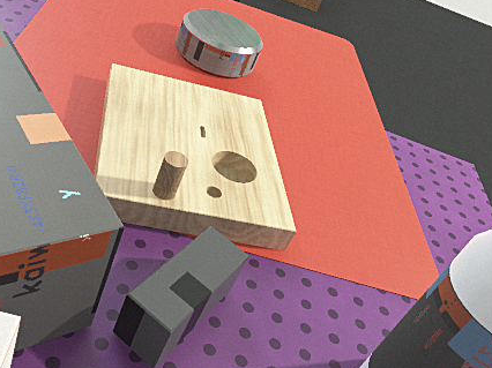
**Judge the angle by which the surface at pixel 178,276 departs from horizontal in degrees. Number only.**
0

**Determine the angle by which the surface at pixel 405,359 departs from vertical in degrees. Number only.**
0

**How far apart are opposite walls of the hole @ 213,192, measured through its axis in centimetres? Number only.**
1

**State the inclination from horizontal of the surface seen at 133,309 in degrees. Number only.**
89

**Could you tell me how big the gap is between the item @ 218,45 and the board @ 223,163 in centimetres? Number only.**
5

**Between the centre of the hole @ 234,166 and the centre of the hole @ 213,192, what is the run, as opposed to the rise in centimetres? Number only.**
4

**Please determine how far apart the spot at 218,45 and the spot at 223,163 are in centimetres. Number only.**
15

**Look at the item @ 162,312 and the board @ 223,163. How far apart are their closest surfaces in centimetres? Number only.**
2

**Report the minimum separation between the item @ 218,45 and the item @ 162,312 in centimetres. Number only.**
24

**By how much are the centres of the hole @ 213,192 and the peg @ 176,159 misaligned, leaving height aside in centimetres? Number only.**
4

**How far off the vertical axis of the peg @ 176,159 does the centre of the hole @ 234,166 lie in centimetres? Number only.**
7

